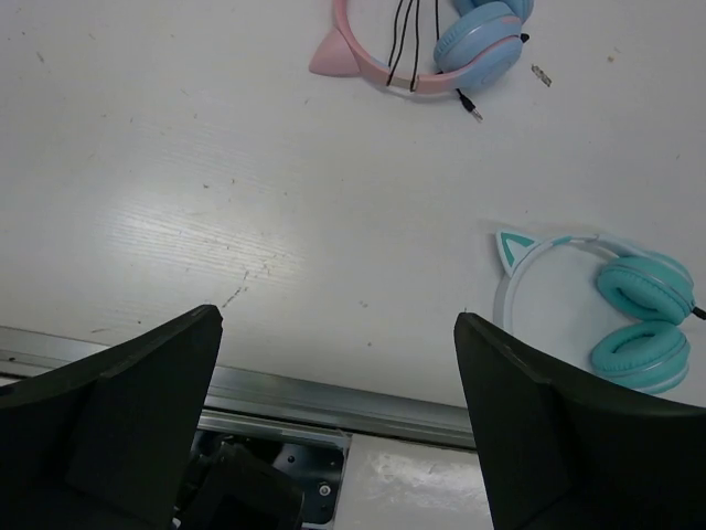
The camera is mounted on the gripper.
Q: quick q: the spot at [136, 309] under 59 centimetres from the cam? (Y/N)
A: Y
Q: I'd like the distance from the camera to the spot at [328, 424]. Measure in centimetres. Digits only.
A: 42.3
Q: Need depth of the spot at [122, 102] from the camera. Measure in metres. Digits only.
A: 0.401
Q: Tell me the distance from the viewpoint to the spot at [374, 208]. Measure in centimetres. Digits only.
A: 44.5
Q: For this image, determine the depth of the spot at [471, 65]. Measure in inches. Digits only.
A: 16.4
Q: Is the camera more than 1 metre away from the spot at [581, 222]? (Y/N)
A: N
